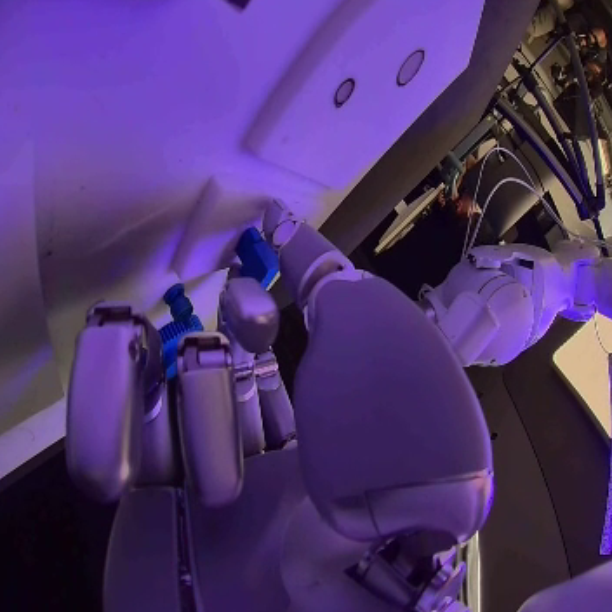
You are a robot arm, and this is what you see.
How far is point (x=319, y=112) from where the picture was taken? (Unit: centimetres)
Estimated at 8.9 cm.

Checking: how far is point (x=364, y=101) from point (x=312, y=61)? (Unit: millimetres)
I get 45 mm.

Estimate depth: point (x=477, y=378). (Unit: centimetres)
Looks like 231.8 cm.

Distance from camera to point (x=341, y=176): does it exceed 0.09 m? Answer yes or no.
Yes

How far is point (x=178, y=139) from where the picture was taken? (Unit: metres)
Estimated at 0.063 m.

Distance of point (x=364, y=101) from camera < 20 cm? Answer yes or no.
Yes

